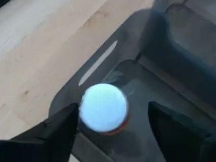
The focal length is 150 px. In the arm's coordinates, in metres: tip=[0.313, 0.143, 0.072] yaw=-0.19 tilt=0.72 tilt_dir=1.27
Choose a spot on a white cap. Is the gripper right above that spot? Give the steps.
White cap: pixel (88, 112)
Spot straight below the gripper: (112, 107)
Offset right in the image ≈ -0.017 m
Offset up in the image ≈ -0.005 m
Image right, in the arm's axes = (cos(yaw), sin(yaw)) = (cos(-0.19), sin(-0.19)) = (0.982, -0.189)
Image up, in the arm's axes = (-sin(yaw), cos(yaw)) = (0.189, 0.982)
Move = offset right · image right + offset up · image up = -0.017 · (0.982, -0.189) + (-0.005) · (0.189, 0.982) = (-0.018, -0.002) m
New position = tip + move = (0.313, 0.143) + (-0.018, -0.002) = (0.295, 0.141) m
Distance to move = √((-0.018)² + (-0.002)²) = 0.018 m
Lined up (within 0.02 m)? 0.018 < 0.02, so yes
